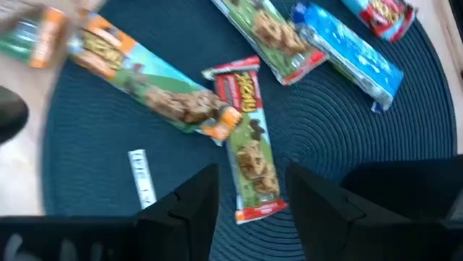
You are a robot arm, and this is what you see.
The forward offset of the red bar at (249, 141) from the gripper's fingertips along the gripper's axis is 67 mm.
